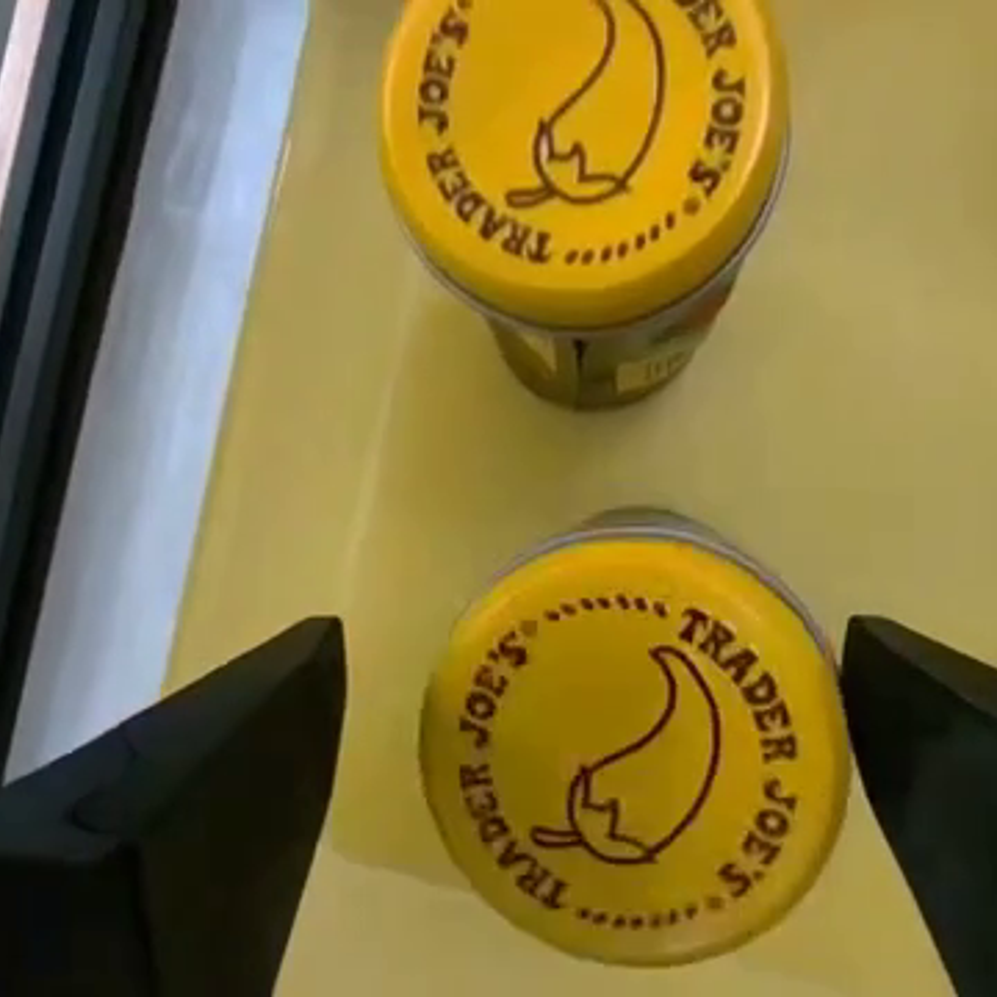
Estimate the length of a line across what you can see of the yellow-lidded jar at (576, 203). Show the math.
Physical span ≈ 4.3 cm
Edge pixels: (394, 203), (771, 203)
Apparent span = 771 − 394 = 377 px
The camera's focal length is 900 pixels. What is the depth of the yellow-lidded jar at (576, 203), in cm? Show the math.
Depth = focal length × physical span ÷ apparent span = 900 × 4.3 ÷ 377 = 10.3 cm
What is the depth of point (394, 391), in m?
0.219
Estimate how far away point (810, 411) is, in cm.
20.8
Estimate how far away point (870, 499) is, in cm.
20.5
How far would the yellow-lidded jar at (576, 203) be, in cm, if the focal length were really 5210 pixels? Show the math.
Depth = focal length × physical span ÷ apparent span = 5210 × 4.3 ÷ 377 = 59.4 cm
